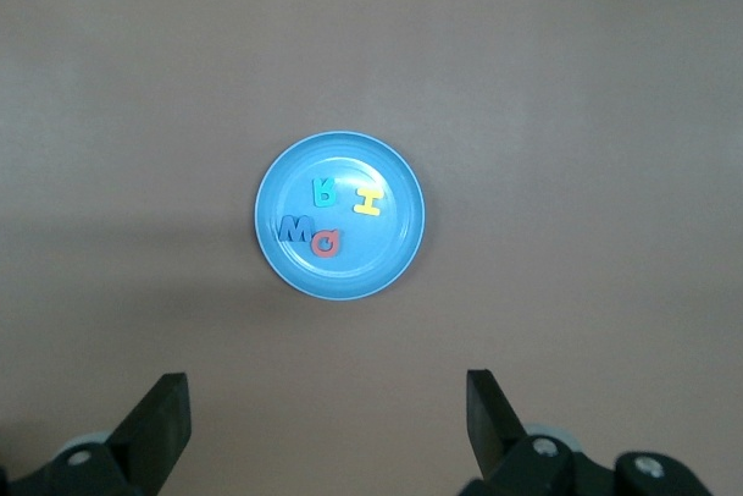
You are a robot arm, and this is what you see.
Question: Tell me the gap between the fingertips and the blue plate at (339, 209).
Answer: The blue plate at (339, 209) sits 40.9 cm from the gripper's fingertips.

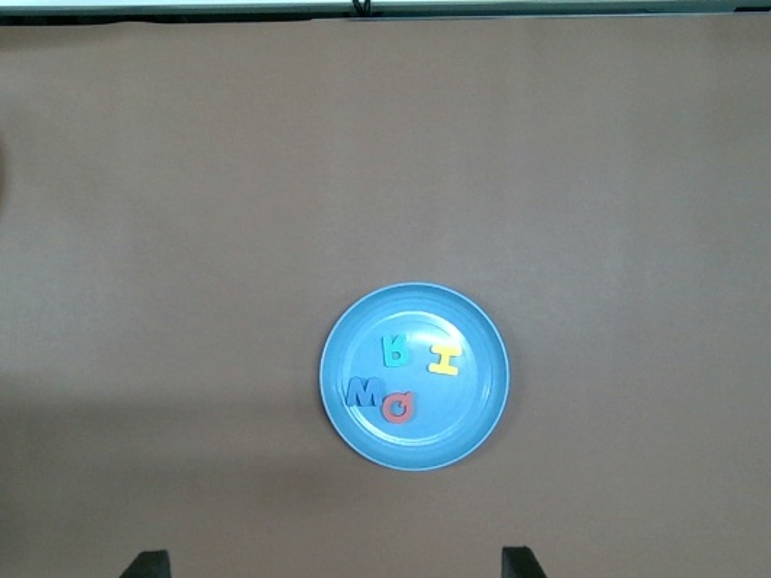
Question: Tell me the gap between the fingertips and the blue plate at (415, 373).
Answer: The blue plate at (415, 373) sits 44.8 cm from the gripper's fingertips.

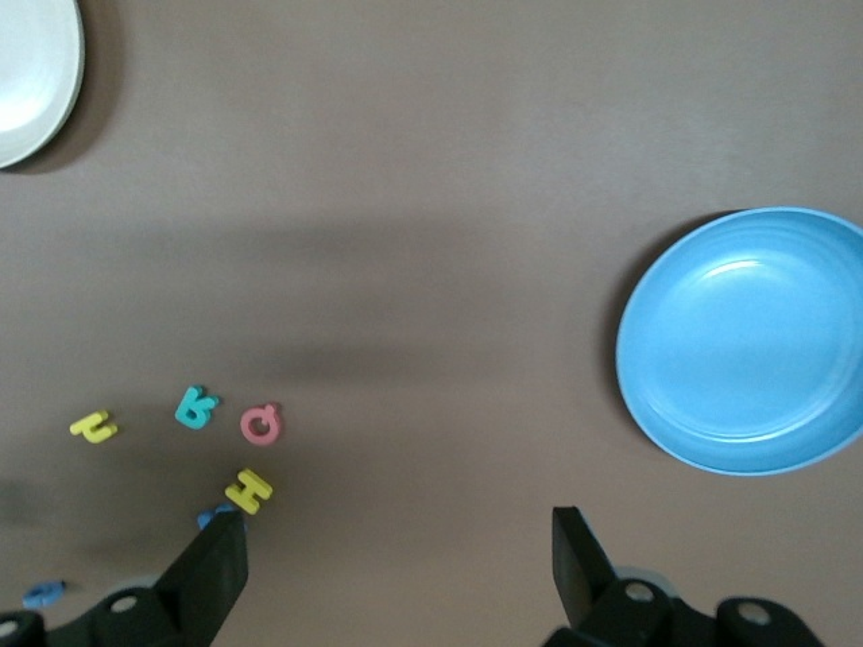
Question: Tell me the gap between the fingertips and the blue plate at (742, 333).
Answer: The blue plate at (742, 333) sits 33.1 cm from the gripper's fingertips.

